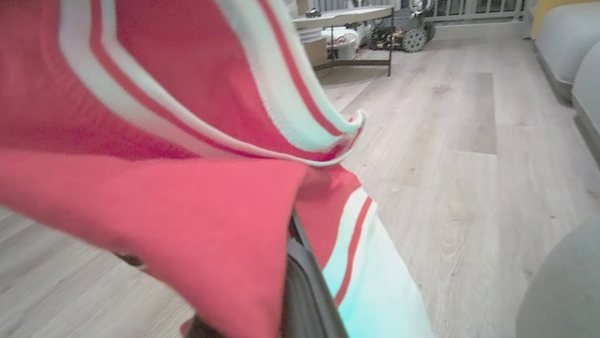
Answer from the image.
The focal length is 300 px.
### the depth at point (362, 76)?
94 in

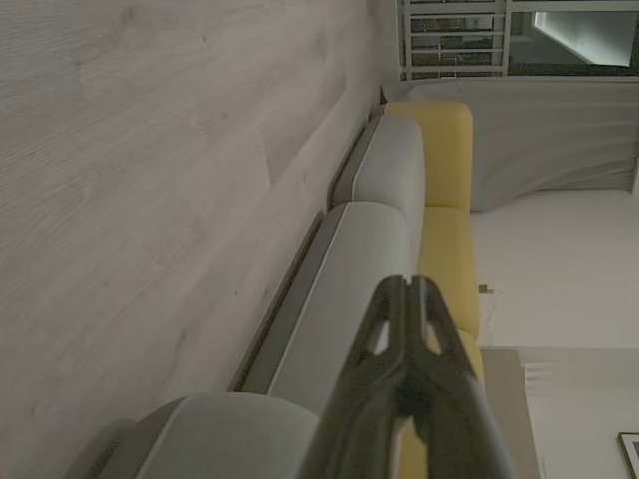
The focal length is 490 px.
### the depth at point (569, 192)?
154 in

